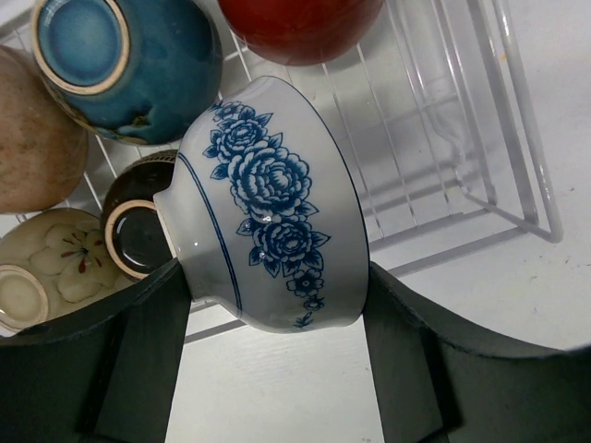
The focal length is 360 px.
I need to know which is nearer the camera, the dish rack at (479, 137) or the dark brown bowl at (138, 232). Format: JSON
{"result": "dark brown bowl"}
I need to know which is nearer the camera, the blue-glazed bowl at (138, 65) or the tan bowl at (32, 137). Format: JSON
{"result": "blue-glazed bowl"}
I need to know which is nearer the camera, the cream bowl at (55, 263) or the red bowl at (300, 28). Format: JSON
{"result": "red bowl"}
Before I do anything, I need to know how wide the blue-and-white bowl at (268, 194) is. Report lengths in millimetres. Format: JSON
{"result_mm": 67}
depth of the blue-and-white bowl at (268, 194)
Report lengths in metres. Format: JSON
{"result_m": 0.115}
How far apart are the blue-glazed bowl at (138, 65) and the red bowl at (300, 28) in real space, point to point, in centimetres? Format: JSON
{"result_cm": 9.6}
